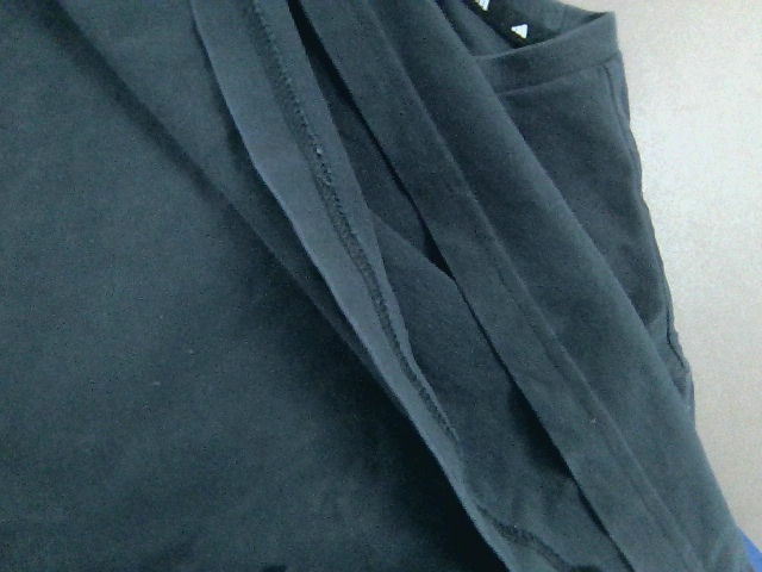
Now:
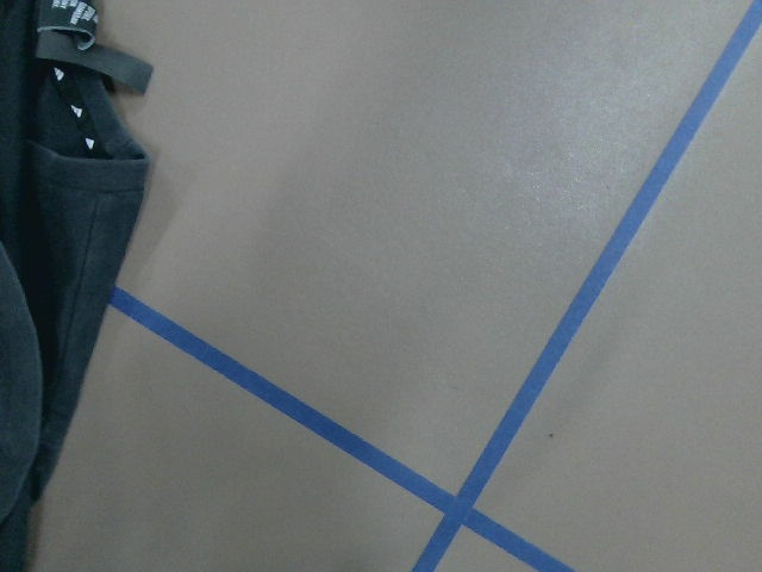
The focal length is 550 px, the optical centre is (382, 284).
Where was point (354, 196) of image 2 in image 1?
out of view
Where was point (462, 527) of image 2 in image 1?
out of view
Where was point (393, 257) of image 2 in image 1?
out of view
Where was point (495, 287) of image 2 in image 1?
out of view
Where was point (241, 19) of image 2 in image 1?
out of view
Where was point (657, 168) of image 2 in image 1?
out of view
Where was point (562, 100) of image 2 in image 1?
out of view
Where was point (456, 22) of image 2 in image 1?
out of view
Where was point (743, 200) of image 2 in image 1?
out of view
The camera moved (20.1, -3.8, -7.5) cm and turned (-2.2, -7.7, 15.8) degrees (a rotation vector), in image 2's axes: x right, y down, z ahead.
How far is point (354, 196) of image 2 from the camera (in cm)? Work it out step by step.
In image 1: out of view, so can't triangulate
Depth by eye: about 28.8 cm
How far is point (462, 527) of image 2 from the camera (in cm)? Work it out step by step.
In image 1: out of view, so can't triangulate
Depth by eye: about 27.8 cm
